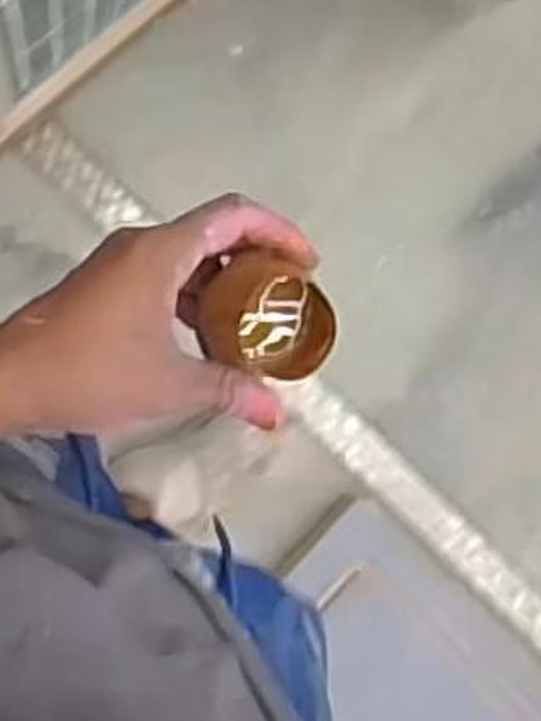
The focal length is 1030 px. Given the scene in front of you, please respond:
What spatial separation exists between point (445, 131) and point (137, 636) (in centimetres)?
104.6

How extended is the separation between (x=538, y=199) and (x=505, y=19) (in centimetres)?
26.0

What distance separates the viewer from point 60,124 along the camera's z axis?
1341 mm

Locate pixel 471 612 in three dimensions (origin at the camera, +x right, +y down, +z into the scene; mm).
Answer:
(264, 324, 1473)

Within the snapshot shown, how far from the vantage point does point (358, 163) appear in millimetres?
1391

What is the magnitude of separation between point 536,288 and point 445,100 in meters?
0.301

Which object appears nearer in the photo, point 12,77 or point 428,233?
point 12,77

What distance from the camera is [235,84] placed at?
4.298 ft

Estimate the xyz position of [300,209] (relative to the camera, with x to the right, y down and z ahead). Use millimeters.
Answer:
(41, -202, 1368)

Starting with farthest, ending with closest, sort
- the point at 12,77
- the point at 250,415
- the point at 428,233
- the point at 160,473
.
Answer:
the point at 428,233 > the point at 160,473 > the point at 12,77 > the point at 250,415

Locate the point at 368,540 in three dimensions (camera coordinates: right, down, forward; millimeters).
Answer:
(129, 232, 1452)

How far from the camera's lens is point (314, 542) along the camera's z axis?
144.0cm

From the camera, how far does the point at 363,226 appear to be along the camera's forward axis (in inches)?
55.45

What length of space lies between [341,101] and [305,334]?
93.3 cm

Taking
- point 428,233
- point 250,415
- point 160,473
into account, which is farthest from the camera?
point 428,233

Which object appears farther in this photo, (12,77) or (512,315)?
(512,315)

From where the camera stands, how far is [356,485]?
1.447 m

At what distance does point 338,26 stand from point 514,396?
0.575 metres

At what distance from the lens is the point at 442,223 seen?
1440 mm

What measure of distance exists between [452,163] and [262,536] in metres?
0.566

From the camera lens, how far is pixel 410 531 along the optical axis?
145.2 cm

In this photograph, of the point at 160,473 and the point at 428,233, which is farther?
the point at 428,233

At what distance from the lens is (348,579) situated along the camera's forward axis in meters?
1.392
